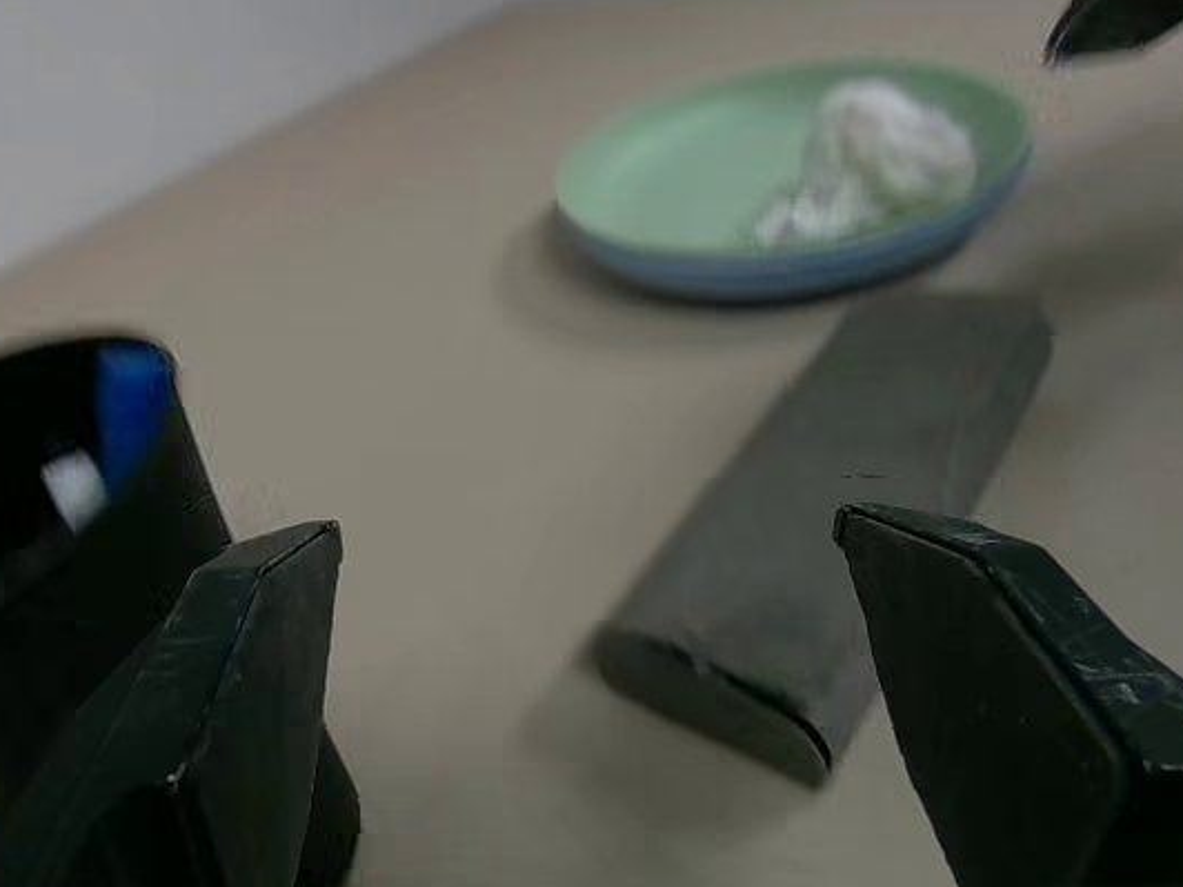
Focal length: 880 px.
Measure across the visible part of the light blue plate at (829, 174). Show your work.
True size: about 17.5 cm
Edge pixels: (571, 232), (1027, 131)
Size in pixels = sqrt((1027 - 571)^2 + (232 - 131)^2) = 467 px
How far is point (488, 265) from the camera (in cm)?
39.2
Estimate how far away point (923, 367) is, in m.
0.24
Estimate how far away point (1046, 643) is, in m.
0.07
